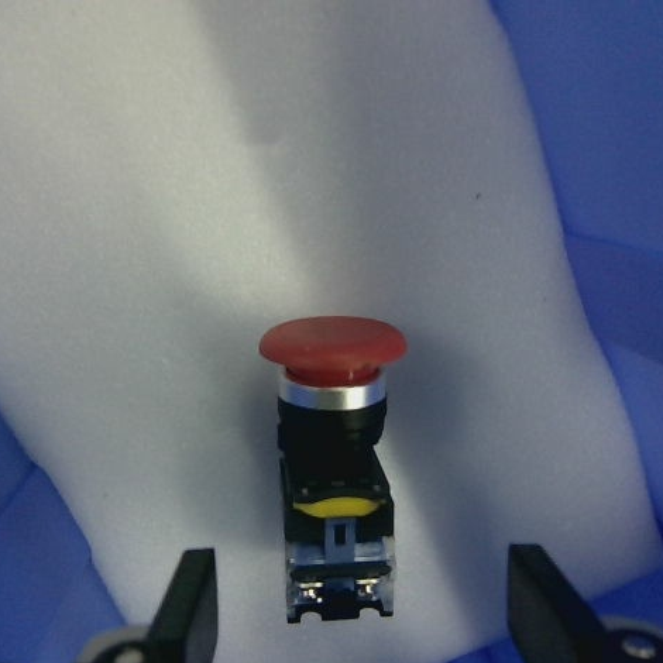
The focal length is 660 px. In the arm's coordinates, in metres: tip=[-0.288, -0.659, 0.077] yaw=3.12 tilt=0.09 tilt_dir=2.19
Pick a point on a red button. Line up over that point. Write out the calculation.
Red button: pixel (333, 423)
Spot straight below the gripper: (354, 549)
Gap right in the picture: about -0.005 m
Gap up in the picture: about 0.034 m
Picture right, in the arm's axes = (cos(yaw), sin(yaw)) = (cos(3.12), sin(3.12)) = (-1.000, 0.022)
Picture up, in the arm's axes = (-sin(yaw), cos(yaw)) = (-0.022, -1.000)
Move = gap right * picture right + gap up * picture up = -0.005 * (-1.000, 0.022) + 0.034 * (-0.022, -1.000) = (0.004, -0.034) m
Target = tip + move = (-0.288, -0.659) + (0.004, -0.034) = (-0.284, -0.693) m
Length of the move = sqrt(0.004^2 + (-0.034)^2) = 0.034 m
Lined up already (within 0.02 m)? 0.034 >= 0.02, so no
